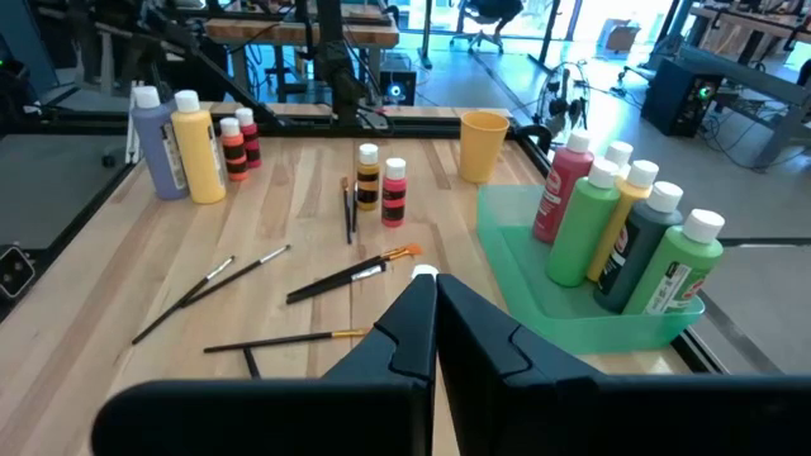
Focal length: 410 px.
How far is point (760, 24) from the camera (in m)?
2.562
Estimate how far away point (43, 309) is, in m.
0.432
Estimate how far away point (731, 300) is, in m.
1.706
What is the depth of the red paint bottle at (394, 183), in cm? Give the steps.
Real size ≈ 9.9 cm
Opposite edges: (391, 226), (396, 159)
Size in the image = √((396 - 391)² + (226 - 159)²) = 67 px
Distance from the camera = focal length · real size / size in the image = 410 · 9.9 / 67 = 60.6 cm
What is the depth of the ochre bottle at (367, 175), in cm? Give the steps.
Real size ≈ 10.0 cm
Opposite edges: (366, 209), (369, 144)
Size in the image = √((369 - 366)² + (209 - 144)²) = 65 px
Distance from the camera = focal length · real size / size in the image = 410 · 10.0 / 65 = 63.1 cm
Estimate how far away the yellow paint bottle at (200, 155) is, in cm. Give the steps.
Real size ≈ 16.1 cm
Opposite edges: (184, 90), (212, 202)
Size in the image = √((212 - 184)² + (202 - 90)²) = 115 px
Distance from the camera = focal length · real size / size in the image = 410 · 16.1 / 115 = 57.4 cm
